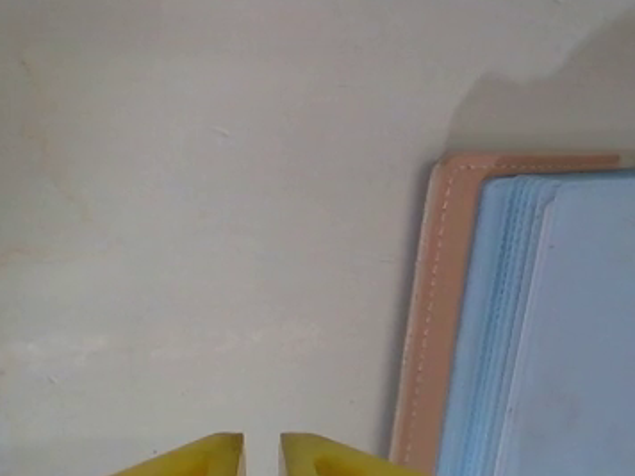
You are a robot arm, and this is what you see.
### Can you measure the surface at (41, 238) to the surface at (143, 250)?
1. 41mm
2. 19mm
2.

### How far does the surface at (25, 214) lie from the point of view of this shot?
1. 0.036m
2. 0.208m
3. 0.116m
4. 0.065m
3.

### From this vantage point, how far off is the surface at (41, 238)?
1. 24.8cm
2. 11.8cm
2.

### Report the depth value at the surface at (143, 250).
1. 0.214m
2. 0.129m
2.

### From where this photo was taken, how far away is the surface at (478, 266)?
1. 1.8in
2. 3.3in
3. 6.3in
3.

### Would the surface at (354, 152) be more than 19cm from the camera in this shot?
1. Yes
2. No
2.

